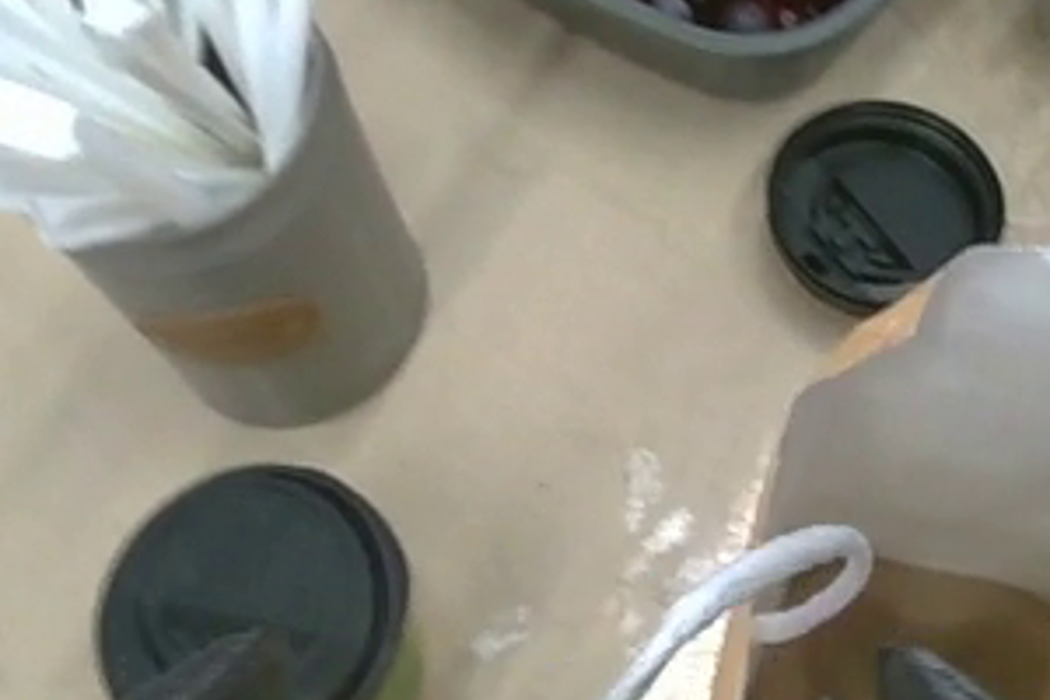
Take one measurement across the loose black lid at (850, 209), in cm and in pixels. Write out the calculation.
Real size ≈ 8.8 cm
Opposite edges: (781, 250), (971, 139)
Size in pixels = sqrt((971 - 781)^2 + (250 - 139)^2) = 220 px
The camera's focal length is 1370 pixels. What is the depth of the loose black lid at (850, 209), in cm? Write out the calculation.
Distance = focal length * real size / size in pixels = 1370 * 8.8 / 220 = 54.8 cm
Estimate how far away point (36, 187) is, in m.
0.33
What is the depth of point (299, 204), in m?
0.40
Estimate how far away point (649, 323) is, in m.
0.54
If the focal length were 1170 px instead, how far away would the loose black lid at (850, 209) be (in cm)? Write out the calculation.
Distance = focal length * real size / size in pixels = 1170 * 8.8 / 220 = 46.8 cm
